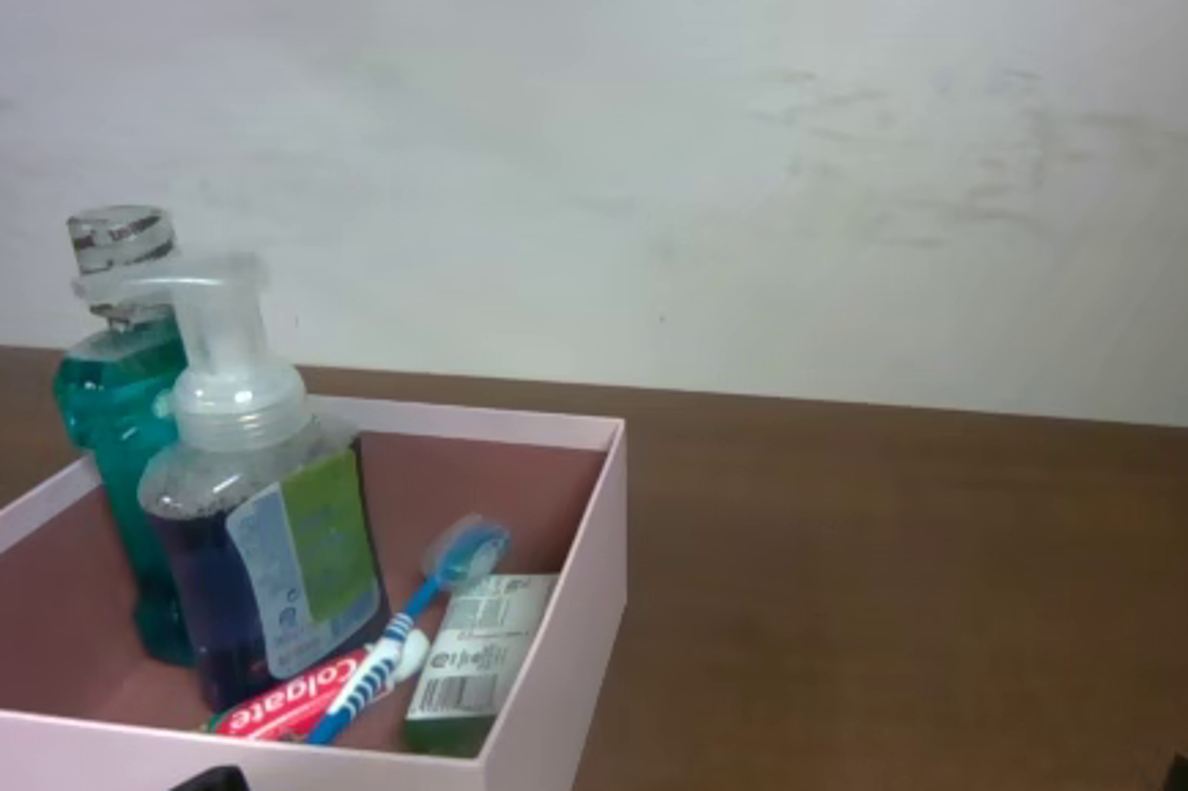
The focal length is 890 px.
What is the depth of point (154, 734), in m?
0.212
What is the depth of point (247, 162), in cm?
58.7
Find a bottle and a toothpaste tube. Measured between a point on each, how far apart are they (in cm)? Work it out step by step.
Bottle: at (250, 491), depth ≈ 30.2 cm
Toothpaste tube: at (283, 712), depth ≈ 32.1 cm
Offset across the image ≈ 8.0 cm
Depth offset = 32.1 − 30.2 = 1.9 cm
Total distance = √(offset across the image² + depth offset²) = √(8.0² + 1.9²) = 8.2 cm
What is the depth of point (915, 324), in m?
0.595
